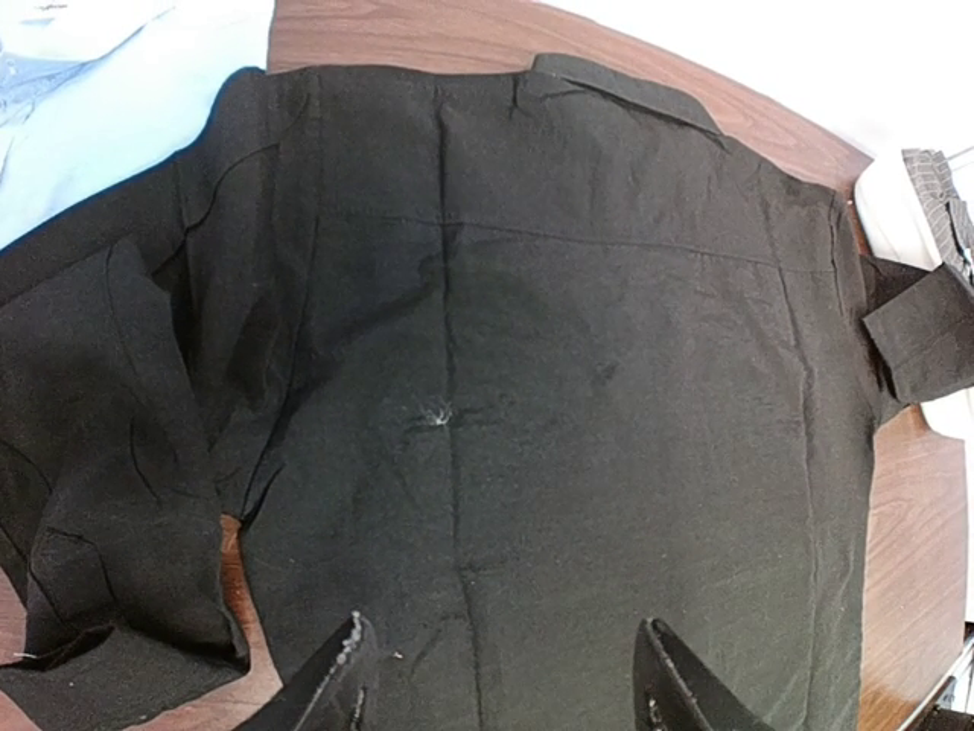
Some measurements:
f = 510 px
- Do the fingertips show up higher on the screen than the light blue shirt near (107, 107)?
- No.
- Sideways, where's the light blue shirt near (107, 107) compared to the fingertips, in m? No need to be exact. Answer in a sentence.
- The lateral move that lines the hand up with the light blue shirt near (107, 107) is 0.18 m left.
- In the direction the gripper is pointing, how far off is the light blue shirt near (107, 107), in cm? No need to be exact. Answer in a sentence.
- Along where the gripper points, the separation between its tips and the light blue shirt near (107, 107) is 13 cm.
